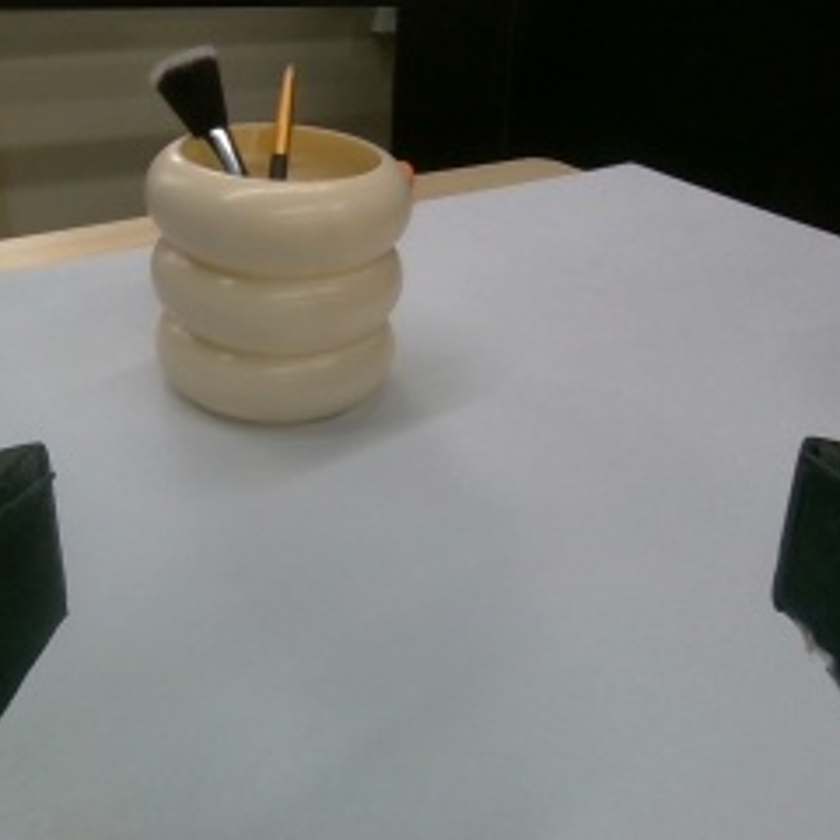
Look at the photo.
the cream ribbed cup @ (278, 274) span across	9.5 centimetres.
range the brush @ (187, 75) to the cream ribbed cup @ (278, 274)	8.7 centimetres.
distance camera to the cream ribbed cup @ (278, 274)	27.0 centimetres.
